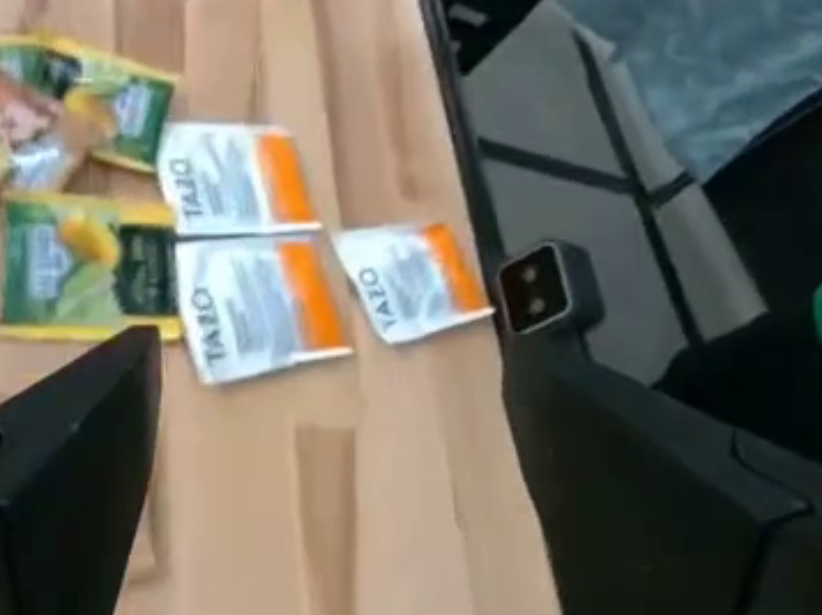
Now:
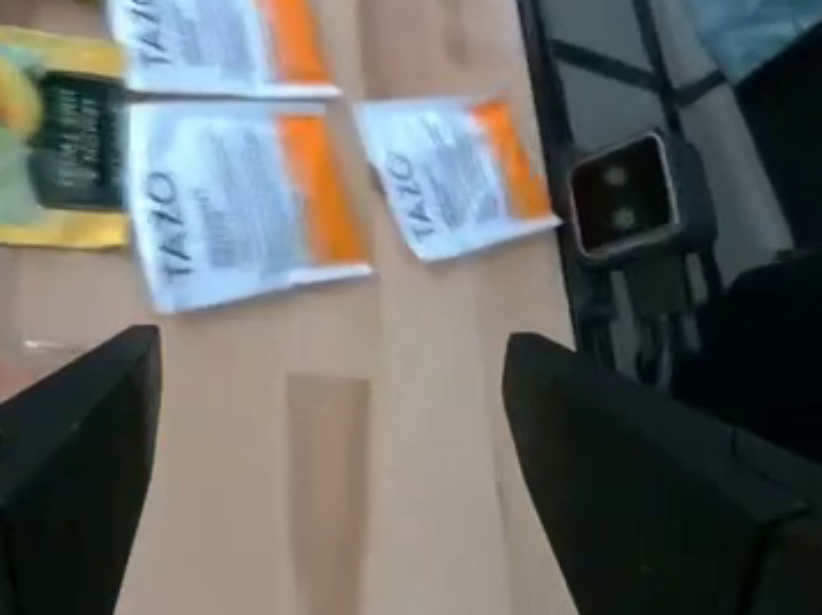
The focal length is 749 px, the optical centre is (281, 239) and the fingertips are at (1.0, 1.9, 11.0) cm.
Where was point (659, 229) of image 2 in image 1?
[560, 312]
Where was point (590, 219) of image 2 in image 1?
[516, 308]
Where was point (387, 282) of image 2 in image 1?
[364, 359]
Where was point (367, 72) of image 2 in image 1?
[342, 210]
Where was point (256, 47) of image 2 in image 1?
[261, 198]
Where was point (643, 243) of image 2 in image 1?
[549, 323]
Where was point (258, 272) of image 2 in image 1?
[270, 354]
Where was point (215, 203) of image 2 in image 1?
[238, 308]
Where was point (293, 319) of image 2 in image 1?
[297, 386]
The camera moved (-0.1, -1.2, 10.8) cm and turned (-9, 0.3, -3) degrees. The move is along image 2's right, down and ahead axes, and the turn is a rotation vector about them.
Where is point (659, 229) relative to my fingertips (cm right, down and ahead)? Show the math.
In image 1: (560, 312)
Lens distortion: small
With the camera's turn undone = (560, 312) rotated by (9, -0.3, 3) degrees = (553, 208)
Disparity in x = 553 − 659 = -106 px
Pixels from centre = 553 − 281 = 272 px
Depth = (focal length × move right − pixels from centre × move ahead) ÷ disparity = (749 × (-0.1) − 272 × 10.8) ÷ (-106) = (-74.9 − 2937.6) ÷ (-106) = -3012.5 ÷ (-106) = 28.4 cm
Right of the camera ≈ 14.5 cm
Down from the camera ≈ -0.4 cm
From the fingertips = (right, down, depth) − fingertips = (14.5, -0.4, 28.4) − (1.0, 1.9, 11.0) = (13.5, -2.3, 17.4) cm
Between the fingers? no
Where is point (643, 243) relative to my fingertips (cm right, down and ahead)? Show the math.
In image 1: (549, 323)
Lens distortion: small
With the camera's turn undone = (549, 323) rotated by (9, -0.3, 3) degrees = (541, 219)
Disparity in x = 541 − 643 = -102 px
Pixels from centre = 541 − 281 = 260 px
Depth = (focal length × move right − pixels from centre × move ahead) ÷ disparity = (749 × (-0.1) − 260 × 10.8) ÷ (-102) = (-74.9 − 2808) ÷ (-102) = -2882.9 ÷ (-102) = 28.3 cm
Right of the camera = (x − centre x) × depth ÷ focal length = (643 − 281) × 28.3 ÷ 749 = 13.7 cm
Down from the camera = (y − centre y) × depth ÷ focal length = (243 − 239) × 28.3 ÷ 749 = 0.2 cm
From the fingertips = (right, down, depth) − fingertips = (13.7, 0.2, 28.3) − (1.0, 1.9, 11.0) = (12.7, -1.7, 17.3) cm
Between the fingers? no
